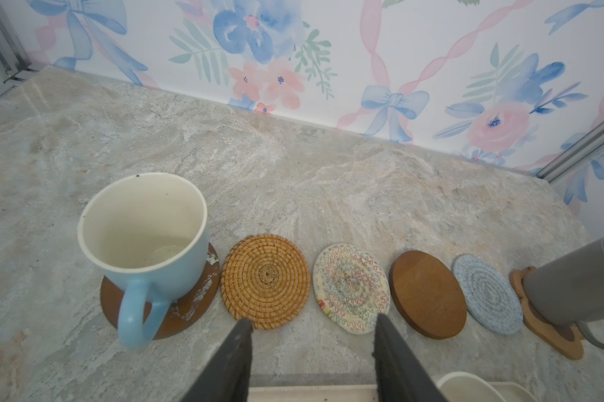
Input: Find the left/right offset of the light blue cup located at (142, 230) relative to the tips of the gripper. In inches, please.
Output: That's 6.2 in to the left.
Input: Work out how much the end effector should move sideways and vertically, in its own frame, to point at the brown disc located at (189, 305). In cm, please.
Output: The gripper should go 12.0 cm to the left and 12.2 cm down.
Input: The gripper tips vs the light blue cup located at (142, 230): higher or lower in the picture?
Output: The gripper tips are lower in the picture.
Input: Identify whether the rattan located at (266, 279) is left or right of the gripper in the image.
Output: It's left for the rattan located at (266, 279).
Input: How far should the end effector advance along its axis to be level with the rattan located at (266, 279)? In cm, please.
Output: Roughly 15.4 cm ahead of the tips.
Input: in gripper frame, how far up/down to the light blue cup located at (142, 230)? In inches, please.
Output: Go 2.0 in down.
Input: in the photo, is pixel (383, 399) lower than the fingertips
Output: Yes.
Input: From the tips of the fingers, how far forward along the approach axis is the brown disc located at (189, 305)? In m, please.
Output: 0.113 m from the fingertips.
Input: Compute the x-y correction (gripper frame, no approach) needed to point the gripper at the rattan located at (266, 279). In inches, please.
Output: The sideways and vertical offset from the gripper's axis to the rattan located at (266, 279) is 1.9 in to the left and 5.2 in down.
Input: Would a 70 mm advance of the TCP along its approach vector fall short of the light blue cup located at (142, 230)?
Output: yes
